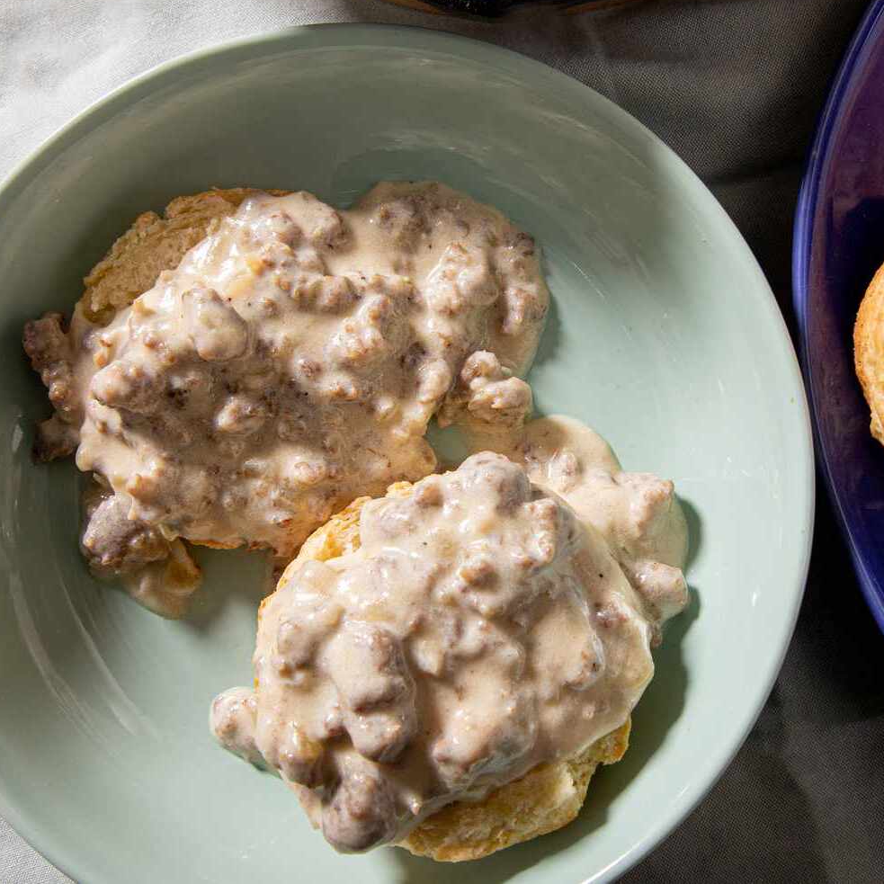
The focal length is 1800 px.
What's your best estimate of how long the biscuit in bowl seen at (271, 363) is? [inches] Leave out the unit. 3.7
